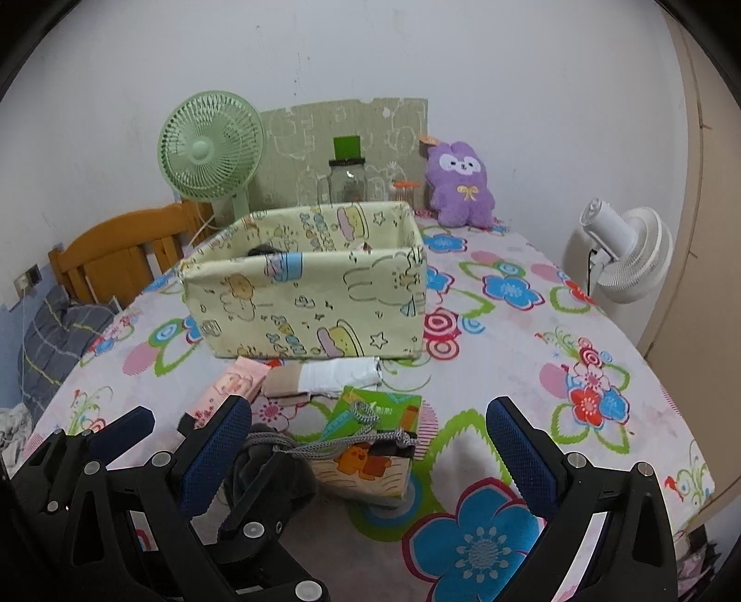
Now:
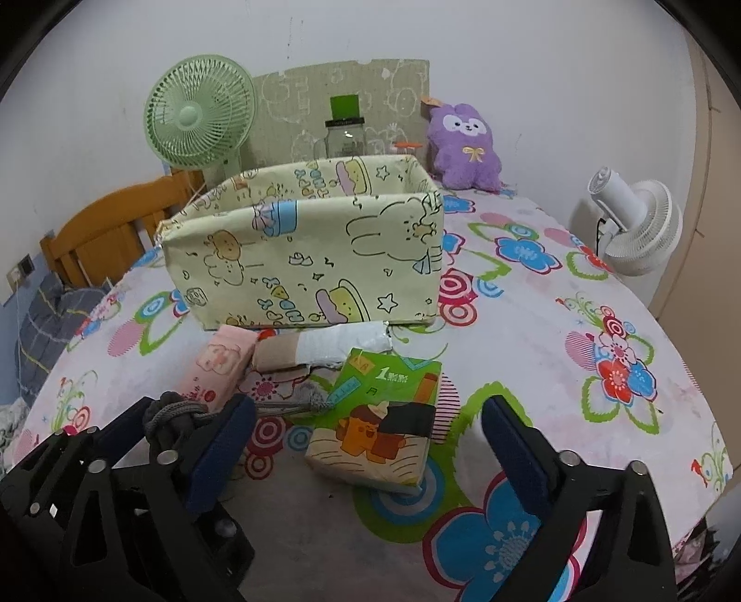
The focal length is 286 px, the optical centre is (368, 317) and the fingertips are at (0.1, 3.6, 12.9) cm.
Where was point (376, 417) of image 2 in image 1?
[366, 443]
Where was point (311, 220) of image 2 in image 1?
[314, 270]
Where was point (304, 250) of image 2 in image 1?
[308, 294]
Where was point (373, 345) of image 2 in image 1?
[364, 379]
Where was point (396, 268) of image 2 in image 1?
[386, 311]
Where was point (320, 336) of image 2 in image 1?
[320, 368]
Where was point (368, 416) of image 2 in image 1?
[360, 442]
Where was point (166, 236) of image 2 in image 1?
[187, 274]
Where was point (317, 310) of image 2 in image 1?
[318, 345]
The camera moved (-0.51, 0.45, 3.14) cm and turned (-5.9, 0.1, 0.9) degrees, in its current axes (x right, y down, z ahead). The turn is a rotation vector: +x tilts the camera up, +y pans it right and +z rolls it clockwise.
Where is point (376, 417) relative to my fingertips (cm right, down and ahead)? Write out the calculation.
In image 1: (366, 443)
Lens distortion: too large to triangulate
Depth ≈ 12.7 cm
Right of the camera ≈ 0.4 cm
Down from the camera ≈ 4.7 cm
Offset = (right, down, depth) − fingertips = (0.4, 4.7, 12.7) − (0.1, 3.6, 12.9) = (0.3, 1.1, -0.2) cm
Between the fingers? yes
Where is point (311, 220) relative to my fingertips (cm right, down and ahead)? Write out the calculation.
In image 1: (314, 270)
Lens distortion: too large to triangulate
Depth ≈ 15.3 cm
Right of the camera ≈ -3.2 cm
Down from the camera ≈ -5.5 cm
Offset = (right, down, depth) − fingertips = (-3.2, -5.5, 15.3) − (0.1, 3.6, 12.9) = (-3.3, -9.1, 2.4) cm
Between the fingers? no
